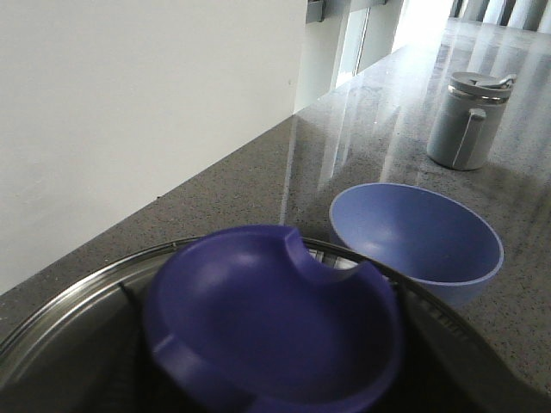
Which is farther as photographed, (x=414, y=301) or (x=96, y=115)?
(x=96, y=115)

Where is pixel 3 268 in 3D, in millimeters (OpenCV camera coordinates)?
(-216, 63, 339)

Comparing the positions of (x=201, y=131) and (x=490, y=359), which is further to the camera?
(x=201, y=131)

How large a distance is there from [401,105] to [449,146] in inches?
10.11

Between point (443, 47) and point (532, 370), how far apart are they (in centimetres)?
123.4

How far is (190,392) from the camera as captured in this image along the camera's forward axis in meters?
0.081

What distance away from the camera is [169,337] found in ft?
0.283

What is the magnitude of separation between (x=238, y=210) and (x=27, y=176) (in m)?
0.218

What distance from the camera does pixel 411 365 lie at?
0.087 m

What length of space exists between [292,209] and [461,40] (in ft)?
4.290

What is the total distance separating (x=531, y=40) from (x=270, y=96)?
146.4 cm

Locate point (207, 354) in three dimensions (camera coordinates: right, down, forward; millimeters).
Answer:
(-15, 35, 91)

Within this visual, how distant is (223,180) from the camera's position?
53.5 centimetres

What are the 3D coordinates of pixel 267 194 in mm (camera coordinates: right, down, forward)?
(-11, 6, 519)

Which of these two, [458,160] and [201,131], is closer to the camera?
[201,131]

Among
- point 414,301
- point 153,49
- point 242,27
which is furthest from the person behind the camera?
point 242,27

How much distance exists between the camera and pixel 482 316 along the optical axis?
384 millimetres

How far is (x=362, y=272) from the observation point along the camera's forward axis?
0.106 metres

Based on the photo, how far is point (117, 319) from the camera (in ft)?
0.287

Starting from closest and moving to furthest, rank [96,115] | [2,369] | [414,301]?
[414,301] → [2,369] → [96,115]

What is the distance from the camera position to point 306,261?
0.386ft

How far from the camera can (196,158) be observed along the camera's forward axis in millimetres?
523

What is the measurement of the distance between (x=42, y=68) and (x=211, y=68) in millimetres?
204
